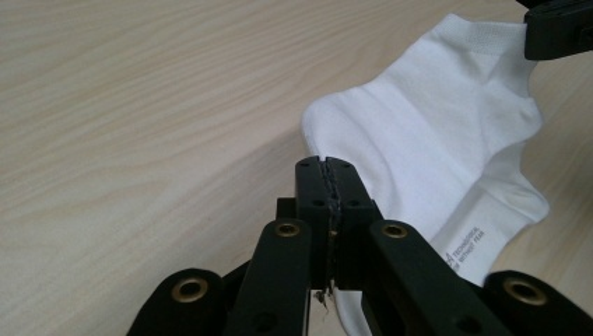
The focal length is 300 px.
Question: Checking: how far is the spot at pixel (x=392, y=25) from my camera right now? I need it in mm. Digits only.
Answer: 313

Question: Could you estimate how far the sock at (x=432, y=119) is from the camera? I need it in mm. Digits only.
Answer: 171

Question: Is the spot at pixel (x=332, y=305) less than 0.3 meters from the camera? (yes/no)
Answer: Yes

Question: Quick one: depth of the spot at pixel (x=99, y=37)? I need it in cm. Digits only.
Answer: 21.9

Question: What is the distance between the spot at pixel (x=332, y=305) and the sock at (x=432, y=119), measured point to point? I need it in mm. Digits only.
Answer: 116

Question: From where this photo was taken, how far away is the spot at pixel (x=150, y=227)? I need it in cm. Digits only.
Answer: 15.8

